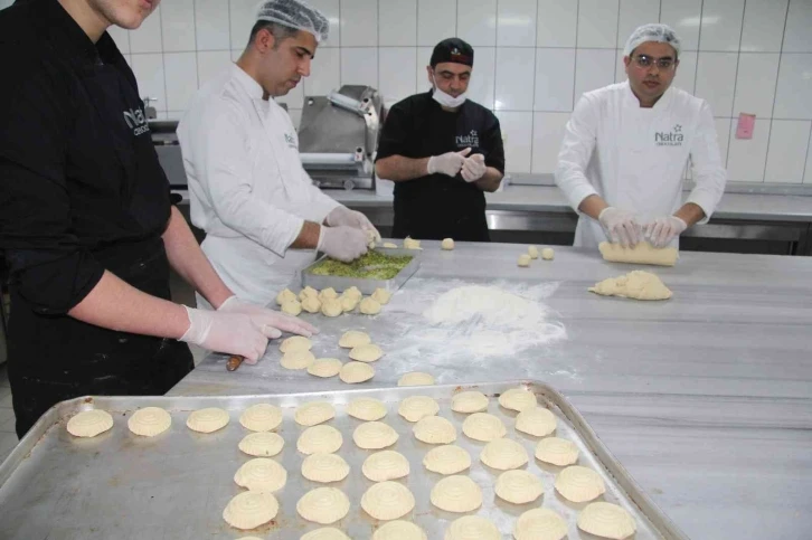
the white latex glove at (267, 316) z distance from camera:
1.92 m.
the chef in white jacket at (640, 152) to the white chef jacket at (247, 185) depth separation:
0.60 m.
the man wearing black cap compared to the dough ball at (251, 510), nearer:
The dough ball.
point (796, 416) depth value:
1.64 m.
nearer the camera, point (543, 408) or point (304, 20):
Point (543, 408).
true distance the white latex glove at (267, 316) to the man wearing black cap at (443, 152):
1.44 m.
